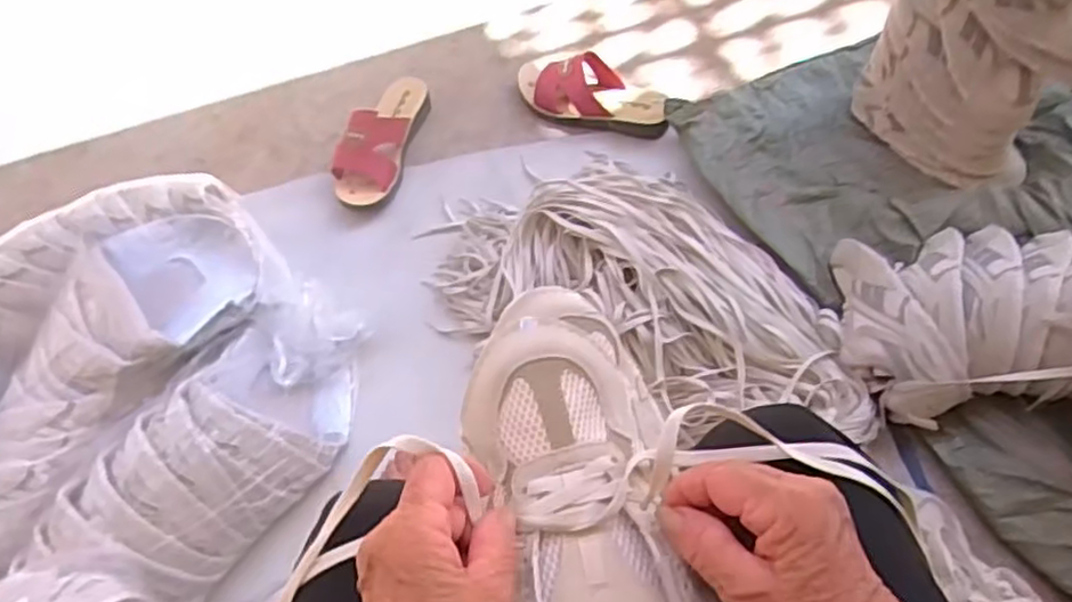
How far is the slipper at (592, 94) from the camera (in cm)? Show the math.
Edge pixels: (517, 76), (666, 102)
True size parallel to the image plane ≈ 21.4 cm
Size in pixels = sqrt((666 - 517)^2 + (102 - 76)^2) = 151 px
Focal length ≈ 770 px
Depth = focal length * true size / size in pixels = 770 * 21.4 / 151 = 109.1 cm
